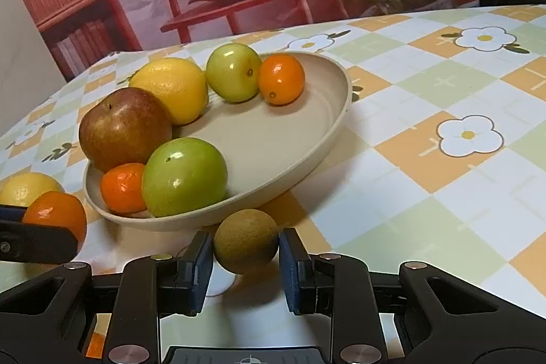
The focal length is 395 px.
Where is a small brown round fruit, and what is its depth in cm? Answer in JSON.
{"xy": [246, 242], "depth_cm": 14.2}
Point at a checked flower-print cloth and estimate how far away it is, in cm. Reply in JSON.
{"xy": [527, 147], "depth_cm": 17.2}
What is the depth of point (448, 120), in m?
0.217
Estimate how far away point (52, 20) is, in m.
0.828
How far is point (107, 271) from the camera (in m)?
0.215
